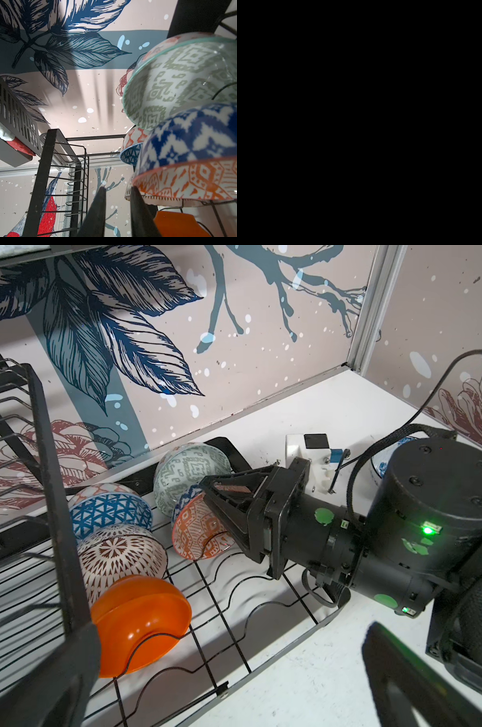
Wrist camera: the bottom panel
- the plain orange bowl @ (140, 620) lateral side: left
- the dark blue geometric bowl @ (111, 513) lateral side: left
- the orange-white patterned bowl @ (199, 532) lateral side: left
